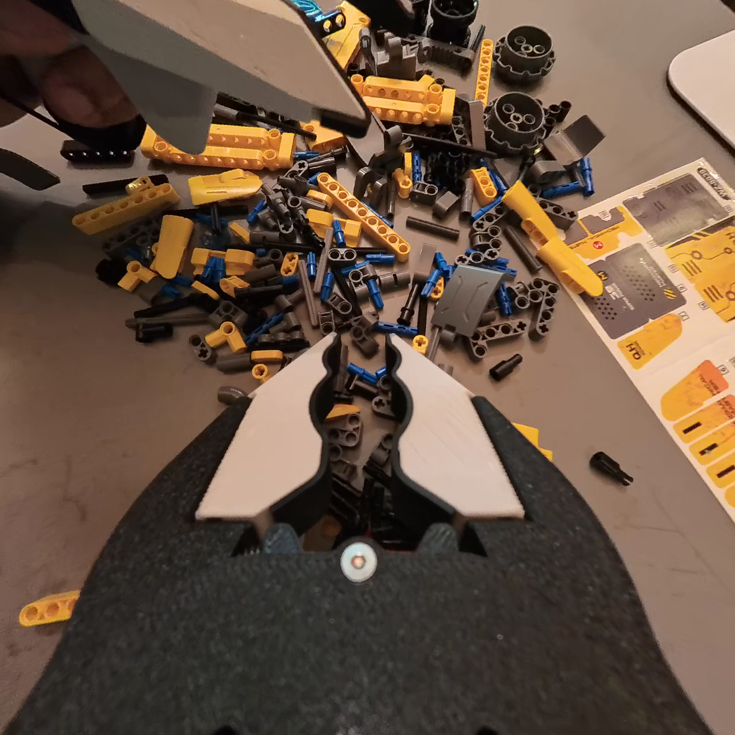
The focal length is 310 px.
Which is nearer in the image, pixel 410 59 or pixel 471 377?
pixel 471 377

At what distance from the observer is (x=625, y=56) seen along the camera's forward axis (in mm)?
215

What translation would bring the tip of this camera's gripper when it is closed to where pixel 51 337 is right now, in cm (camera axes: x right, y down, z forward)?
(-16.4, -0.1, 0.7)

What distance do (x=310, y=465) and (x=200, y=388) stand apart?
107 millimetres

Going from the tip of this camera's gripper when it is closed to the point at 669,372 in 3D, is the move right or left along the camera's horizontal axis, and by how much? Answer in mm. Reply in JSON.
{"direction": "right", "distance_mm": 154}

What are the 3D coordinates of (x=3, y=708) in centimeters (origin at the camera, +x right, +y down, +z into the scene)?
(-14.2, 13.3, 12.0)

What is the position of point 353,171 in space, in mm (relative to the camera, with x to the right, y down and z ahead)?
(-9, -120, 189)

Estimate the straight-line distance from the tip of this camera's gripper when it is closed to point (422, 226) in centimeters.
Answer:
7.6

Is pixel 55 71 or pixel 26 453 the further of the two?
pixel 26 453

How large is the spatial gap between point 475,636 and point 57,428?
0.20 metres

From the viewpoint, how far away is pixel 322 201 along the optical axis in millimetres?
176

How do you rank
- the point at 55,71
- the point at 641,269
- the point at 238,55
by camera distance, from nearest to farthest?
the point at 238,55, the point at 55,71, the point at 641,269

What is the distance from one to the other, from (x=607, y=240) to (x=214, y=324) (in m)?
0.22

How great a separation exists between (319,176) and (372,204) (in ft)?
0.12

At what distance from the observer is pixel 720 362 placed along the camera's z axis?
6.25 inches

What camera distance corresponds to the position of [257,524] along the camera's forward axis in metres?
0.06

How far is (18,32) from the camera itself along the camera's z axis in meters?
0.08

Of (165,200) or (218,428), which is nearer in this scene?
(218,428)

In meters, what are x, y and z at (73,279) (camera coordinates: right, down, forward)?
(-0.160, -0.048, 0.168)

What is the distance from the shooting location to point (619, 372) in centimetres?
15.7

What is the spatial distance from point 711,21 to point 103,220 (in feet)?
1.43

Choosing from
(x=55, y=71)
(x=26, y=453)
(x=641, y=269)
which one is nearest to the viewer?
(x=55, y=71)

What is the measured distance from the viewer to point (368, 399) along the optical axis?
15.3 cm

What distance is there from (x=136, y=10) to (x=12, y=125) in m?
0.23

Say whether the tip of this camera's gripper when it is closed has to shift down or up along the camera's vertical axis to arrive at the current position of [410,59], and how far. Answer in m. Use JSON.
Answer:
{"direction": "up", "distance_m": 0.169}

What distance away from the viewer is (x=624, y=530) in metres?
0.14

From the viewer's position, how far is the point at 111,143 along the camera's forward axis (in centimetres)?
15.2
